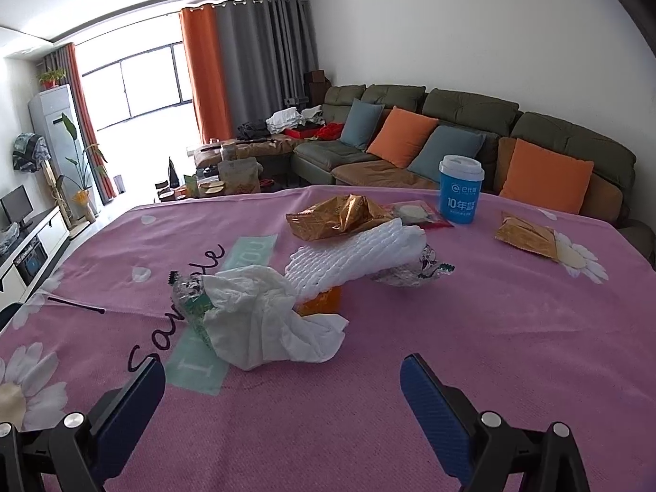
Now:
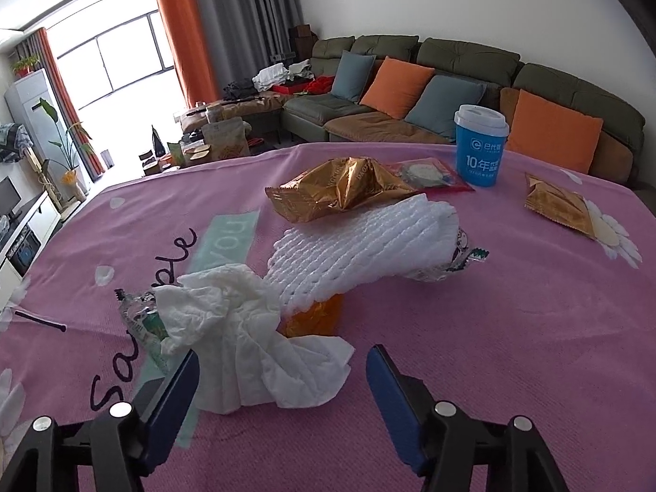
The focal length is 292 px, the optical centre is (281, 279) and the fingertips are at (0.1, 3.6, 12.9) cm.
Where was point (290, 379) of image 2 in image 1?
[301, 342]
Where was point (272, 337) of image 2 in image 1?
[289, 313]
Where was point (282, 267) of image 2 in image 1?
[297, 270]
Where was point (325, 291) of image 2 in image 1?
[328, 283]
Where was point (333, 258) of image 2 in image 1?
[334, 260]
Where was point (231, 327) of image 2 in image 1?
[259, 303]
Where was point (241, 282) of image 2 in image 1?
[267, 275]
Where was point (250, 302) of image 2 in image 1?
[273, 290]
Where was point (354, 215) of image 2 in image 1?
[350, 236]
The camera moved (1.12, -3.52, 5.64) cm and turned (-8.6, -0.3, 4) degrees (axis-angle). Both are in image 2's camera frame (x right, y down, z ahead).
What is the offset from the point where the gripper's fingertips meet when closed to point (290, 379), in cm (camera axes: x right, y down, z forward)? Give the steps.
Same point in image 1: (301, 342)
Lens distortion: small
With the camera's turn undone = (301, 342) rotated by (8.6, 0.3, -4) degrees = (305, 296)
Parallax in y = 296 − 379 = -83 px
Pixels from centre = 296 − 279 = 17 px
Depth = (focal length × move down − pixels from centre × move ahead) ÷ parallax = (292 × (-3.52) − 17 × 5.64) ÷ (-83) = (-1027.84 − 95.88) ÷ (-83) = -1123.72 ÷ (-83) = 13.5 cm
Right of the camera = (x − centre x) × depth ÷ focal length = (290 − 281) × 13.5 ÷ 292 = 0.4 cm
Down from the camera = (y − centre y) × depth ÷ focal length = (379 − 279) × 13.5 ÷ 292 = 4.6 cm
From the fingertips = (right, down, depth) − fingertips = (0.4, 4.6, 13.5) − (0.1, 3.6, 12.9) = (0.3, 1.0, 0.6) cm
Between the fingers? maybe
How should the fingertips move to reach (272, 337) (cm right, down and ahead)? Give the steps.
Same point in image 1: (289, 313)
Lens distortion: small
With the camera's turn undone = (289, 313) rotated by (8.6, 0.3, -4) degrees = (291, 268)
Parallax in y = 268 − 337 = -69 px
Pixels from centre = 268 − 279 = -11 px
Depth = (focal length × move down − pixels from centre × move ahead) ÷ parallax = (292 × (-3.52) − (-11) × 5.64) ÷ (-69) = (-1027.84 − (-62.04)) ÷ (-69) = -965.8 ÷ (-69) = 14.0 cm
Right of the camera = (x − centre x) × depth ÷ focal length = (272 − 281) × 14.0 ÷ 292 = -0.4 cm
Down from the camera = (y − centre y) × depth ÷ focal length = (337 − 279) × 14.0 ÷ 292 = 2.8 cm
From the fingertips = (right, down, depth) − fingertips = (-0.4, 2.8, 14.0) − (0.1, 3.6, 12.9) = (-0.5, -0.8, 1.1) cm
Between the fingers? maybe
